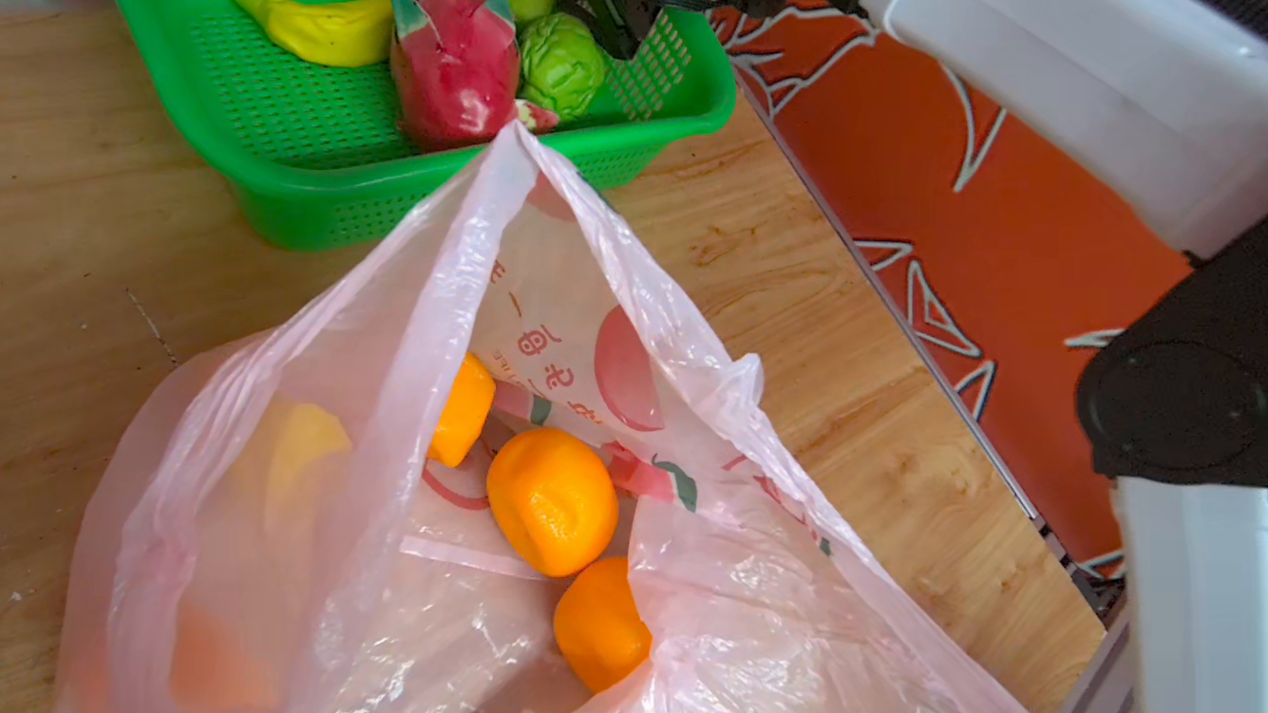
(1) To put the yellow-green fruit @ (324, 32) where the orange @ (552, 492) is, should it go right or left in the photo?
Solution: Right.
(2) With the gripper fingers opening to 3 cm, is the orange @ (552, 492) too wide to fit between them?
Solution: Yes.
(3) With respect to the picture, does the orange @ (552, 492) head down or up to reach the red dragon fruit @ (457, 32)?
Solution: Up.
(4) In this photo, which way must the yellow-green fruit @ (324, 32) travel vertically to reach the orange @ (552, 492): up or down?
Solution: Down.
